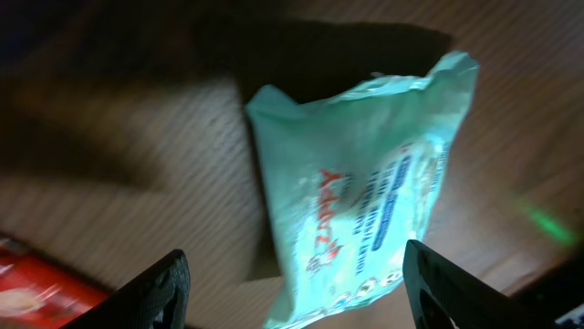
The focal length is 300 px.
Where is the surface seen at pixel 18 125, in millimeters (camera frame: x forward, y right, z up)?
(86, -80, 11)

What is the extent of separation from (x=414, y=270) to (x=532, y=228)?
0.17 meters

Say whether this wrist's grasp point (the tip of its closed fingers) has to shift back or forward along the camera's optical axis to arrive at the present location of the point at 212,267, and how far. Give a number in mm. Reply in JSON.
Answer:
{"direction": "forward", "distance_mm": 46}

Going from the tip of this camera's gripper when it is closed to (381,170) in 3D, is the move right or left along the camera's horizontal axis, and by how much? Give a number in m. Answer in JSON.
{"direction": "right", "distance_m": 0.029}

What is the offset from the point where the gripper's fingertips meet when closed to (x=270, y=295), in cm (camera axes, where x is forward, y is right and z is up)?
(7.1, -1.0, -4.0)

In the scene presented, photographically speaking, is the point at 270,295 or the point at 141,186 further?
the point at 270,295

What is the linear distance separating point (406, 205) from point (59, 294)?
0.14 meters

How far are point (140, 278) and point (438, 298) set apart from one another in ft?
0.25

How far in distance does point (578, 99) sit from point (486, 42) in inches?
2.97

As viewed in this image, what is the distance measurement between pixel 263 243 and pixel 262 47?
0.292ft

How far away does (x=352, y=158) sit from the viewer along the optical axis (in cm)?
8.8

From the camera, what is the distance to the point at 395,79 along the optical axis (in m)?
0.10

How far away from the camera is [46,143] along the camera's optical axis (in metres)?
0.09

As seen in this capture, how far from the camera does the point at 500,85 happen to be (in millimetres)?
127

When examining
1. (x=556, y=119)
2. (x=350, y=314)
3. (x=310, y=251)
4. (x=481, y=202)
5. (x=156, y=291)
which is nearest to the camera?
(x=156, y=291)

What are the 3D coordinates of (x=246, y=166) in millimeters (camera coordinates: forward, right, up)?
(116, -17, -1)

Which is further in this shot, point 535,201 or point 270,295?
point 535,201

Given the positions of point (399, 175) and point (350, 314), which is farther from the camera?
point (350, 314)

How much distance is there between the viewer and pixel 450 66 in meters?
0.10

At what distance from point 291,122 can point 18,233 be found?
0.11m

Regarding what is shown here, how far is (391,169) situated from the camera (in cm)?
9.3

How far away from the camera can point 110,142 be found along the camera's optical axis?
9.6cm

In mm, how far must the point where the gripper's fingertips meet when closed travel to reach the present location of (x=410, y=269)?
39

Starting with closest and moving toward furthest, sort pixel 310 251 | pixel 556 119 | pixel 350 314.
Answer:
1. pixel 310 251
2. pixel 556 119
3. pixel 350 314

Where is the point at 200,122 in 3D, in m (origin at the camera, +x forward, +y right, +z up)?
(0.101, -0.030, 0.014)

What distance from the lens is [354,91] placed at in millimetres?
95

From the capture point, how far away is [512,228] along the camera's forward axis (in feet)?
0.65
